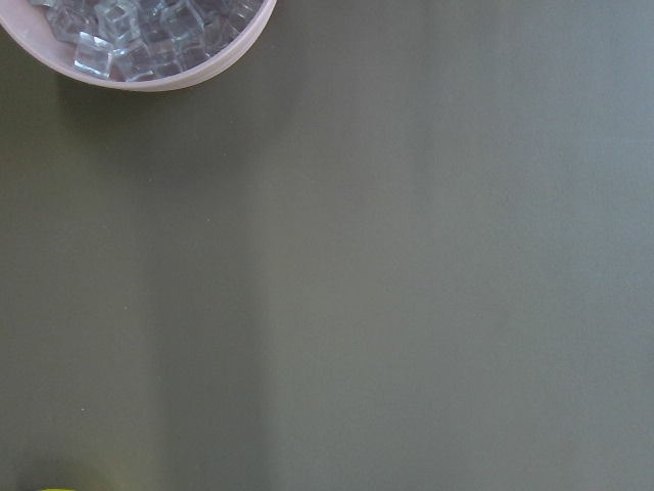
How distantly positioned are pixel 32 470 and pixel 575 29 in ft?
1.927

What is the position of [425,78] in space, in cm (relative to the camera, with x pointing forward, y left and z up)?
(38.3, -7.9, 13.4)

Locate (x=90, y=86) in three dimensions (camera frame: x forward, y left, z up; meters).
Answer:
(0.389, 0.196, 0.130)

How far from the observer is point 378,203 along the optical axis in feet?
1.277

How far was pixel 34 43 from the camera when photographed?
31.0cm

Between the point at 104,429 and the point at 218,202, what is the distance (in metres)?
0.219

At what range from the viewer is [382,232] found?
1.281 feet

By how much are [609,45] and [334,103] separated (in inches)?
8.88

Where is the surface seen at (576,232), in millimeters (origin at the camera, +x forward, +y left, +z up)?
(387, -204, 9)

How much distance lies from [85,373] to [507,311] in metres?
0.360

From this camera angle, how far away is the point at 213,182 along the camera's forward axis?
39.1cm

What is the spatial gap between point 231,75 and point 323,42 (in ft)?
0.260

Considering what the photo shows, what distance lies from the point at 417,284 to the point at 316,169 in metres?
0.127

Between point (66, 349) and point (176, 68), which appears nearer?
point (176, 68)

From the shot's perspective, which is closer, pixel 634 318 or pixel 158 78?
pixel 158 78

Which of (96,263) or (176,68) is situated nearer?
(176,68)

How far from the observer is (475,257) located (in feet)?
1.279

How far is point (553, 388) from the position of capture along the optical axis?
0.395 m

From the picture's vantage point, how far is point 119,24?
330mm

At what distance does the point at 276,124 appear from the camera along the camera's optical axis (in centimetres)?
38.7

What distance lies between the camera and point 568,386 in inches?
15.53
